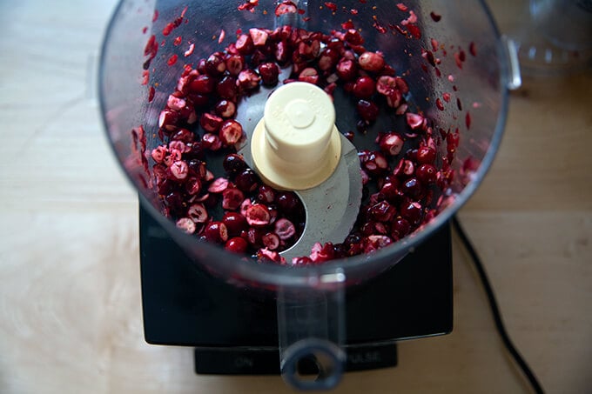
Any idea how wide the cream-colored center cap is? 0.051 m
